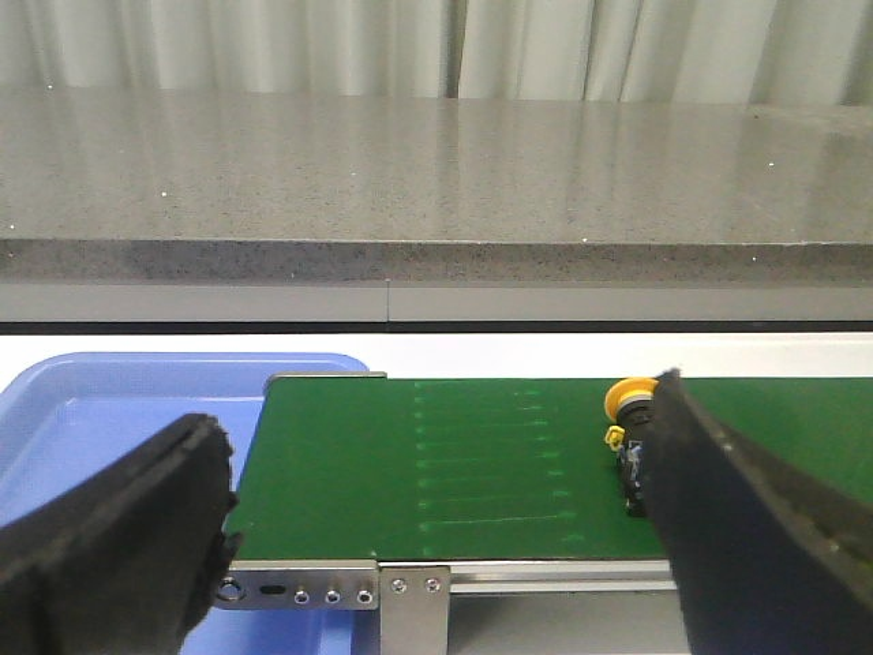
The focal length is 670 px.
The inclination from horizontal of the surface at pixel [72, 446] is 3°.
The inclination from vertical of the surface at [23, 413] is 21°.
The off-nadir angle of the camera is 56°.
